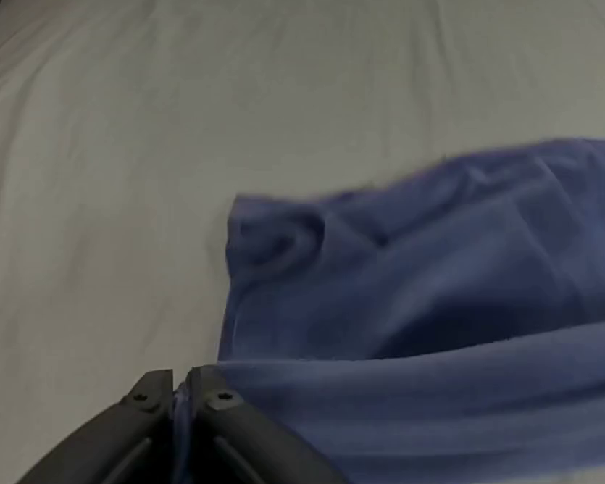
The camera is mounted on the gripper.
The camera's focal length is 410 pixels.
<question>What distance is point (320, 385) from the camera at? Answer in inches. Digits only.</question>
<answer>5.4</answer>
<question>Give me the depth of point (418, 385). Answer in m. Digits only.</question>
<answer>0.146</answer>
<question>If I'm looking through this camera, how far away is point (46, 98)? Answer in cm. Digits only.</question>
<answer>28.6</answer>
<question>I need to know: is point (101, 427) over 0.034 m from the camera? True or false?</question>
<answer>true</answer>
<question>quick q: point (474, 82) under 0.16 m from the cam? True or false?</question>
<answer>false</answer>
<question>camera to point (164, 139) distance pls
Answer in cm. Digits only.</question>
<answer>25.9</answer>
